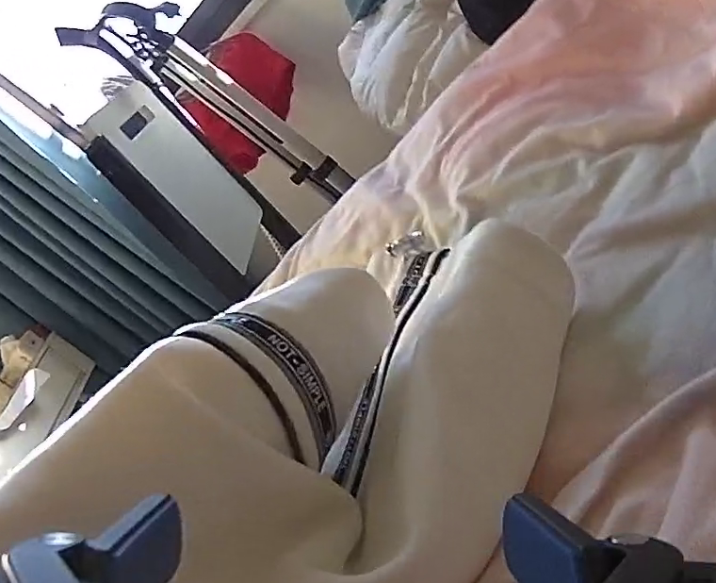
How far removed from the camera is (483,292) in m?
0.280

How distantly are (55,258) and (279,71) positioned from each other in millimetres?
831

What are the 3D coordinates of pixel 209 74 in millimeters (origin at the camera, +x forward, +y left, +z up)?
(1327, 290, 434)

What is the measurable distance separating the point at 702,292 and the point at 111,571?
24.7 cm

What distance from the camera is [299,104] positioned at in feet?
5.292

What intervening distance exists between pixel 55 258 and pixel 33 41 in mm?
621

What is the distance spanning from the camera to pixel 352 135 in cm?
163.4

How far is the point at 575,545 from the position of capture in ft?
0.313

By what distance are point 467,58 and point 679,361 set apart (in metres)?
0.833

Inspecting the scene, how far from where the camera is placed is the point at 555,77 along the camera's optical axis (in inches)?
17.43

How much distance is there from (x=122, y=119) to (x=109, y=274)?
852mm

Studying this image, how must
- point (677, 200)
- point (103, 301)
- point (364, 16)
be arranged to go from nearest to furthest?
point (677, 200) < point (364, 16) < point (103, 301)

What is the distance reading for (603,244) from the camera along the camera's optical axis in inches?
13.00

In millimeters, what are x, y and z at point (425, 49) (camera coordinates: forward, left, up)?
(1078, -109, 389)

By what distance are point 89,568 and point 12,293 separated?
204.8 cm

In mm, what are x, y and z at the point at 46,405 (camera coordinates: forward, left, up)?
(1680, 808, -286)

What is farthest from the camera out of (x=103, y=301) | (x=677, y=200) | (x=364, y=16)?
(x=103, y=301)

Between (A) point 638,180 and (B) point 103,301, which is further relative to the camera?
(B) point 103,301

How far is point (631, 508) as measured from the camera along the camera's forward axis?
0.211m

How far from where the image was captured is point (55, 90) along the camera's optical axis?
1.779 meters

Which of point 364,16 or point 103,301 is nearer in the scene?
point 364,16

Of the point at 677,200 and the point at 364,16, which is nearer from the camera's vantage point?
the point at 677,200

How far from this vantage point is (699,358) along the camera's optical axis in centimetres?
24.1
